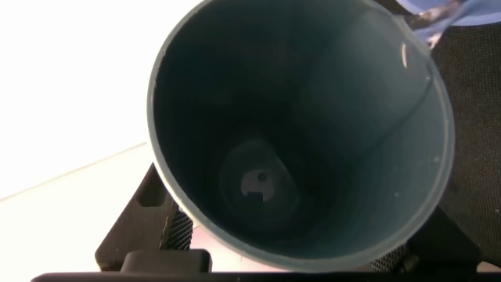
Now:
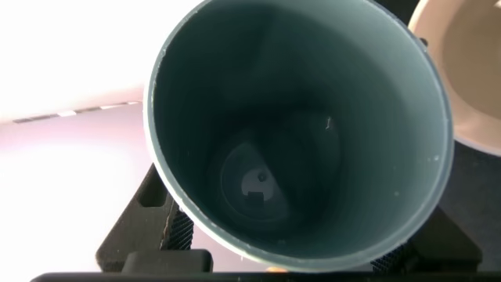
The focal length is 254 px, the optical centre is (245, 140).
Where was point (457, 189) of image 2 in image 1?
out of view
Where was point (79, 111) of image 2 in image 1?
hidden
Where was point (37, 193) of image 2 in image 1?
out of view
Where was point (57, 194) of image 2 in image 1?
out of view
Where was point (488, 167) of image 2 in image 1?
out of view
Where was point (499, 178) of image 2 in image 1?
out of view
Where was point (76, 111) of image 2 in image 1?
hidden
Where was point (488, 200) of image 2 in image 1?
out of view
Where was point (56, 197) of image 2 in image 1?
out of view
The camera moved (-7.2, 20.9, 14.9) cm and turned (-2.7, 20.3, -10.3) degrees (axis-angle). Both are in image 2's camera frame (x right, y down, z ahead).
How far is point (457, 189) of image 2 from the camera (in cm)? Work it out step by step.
In image 1: out of view, so can't triangulate
Depth by eye ≈ 19.7 cm
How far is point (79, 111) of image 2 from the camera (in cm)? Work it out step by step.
In image 1: hidden, so can't triangulate
Depth by eye ≈ 49.5 cm
